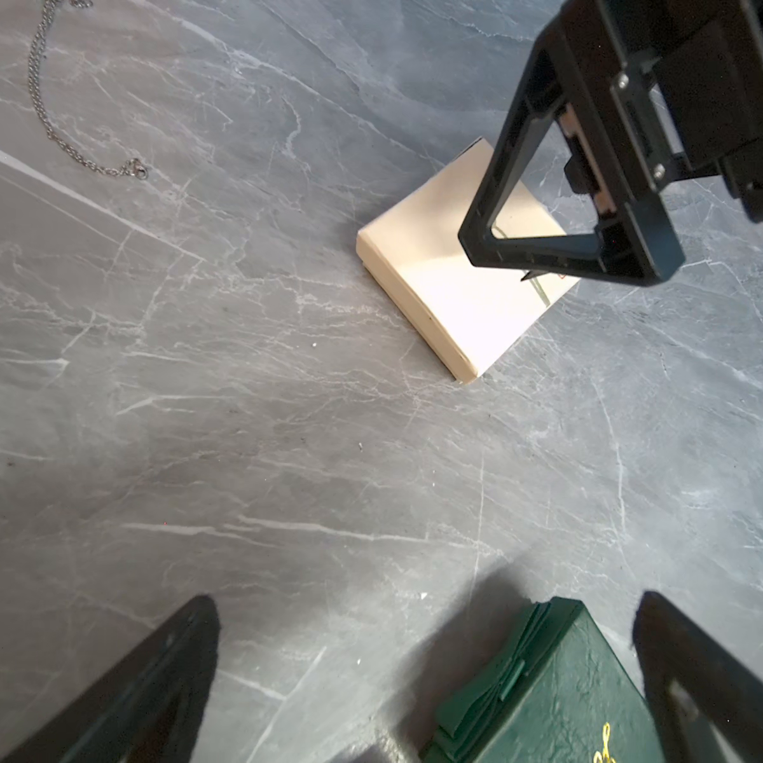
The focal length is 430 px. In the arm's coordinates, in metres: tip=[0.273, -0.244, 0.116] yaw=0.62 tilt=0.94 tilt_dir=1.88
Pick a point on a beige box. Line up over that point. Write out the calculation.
Beige box: pixel (465, 306)
Going straight down, the gripper lands at: (337, 596)
Error right in the image ~ 0.043 m
Error up in the image ~ 0.119 m
Image right, in the arm's axes = (cos(yaw), sin(yaw)) = (cos(0.62), sin(0.62)) = (0.814, 0.581)
Image up, in the arm's axes = (-sin(yaw), cos(yaw)) = (-0.581, 0.814)
Move = error right * image right + error up * image up = 0.043 * (0.814, 0.581) + 0.119 * (-0.581, 0.814) = (-0.034, 0.122) m
Target = tip + move = (0.273, -0.244) + (-0.034, 0.122) = (0.239, -0.122) m
Length of the move = sqrt((-0.034)**2 + 0.122**2) = 0.127 m
Lined up before moving (within 0.02 m)? 0.127 >= 0.02, so no
